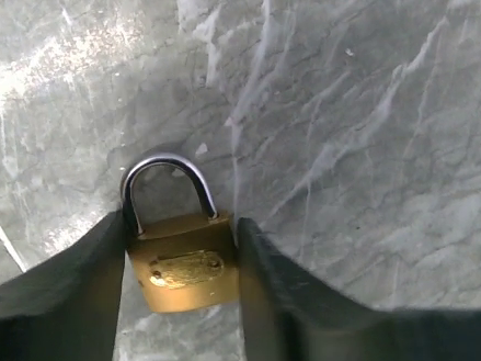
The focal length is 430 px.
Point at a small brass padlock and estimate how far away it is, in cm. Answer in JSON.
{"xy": [183, 256], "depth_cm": 14.5}
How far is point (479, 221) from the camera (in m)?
0.154
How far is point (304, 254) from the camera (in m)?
0.158
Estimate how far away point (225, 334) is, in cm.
17.1
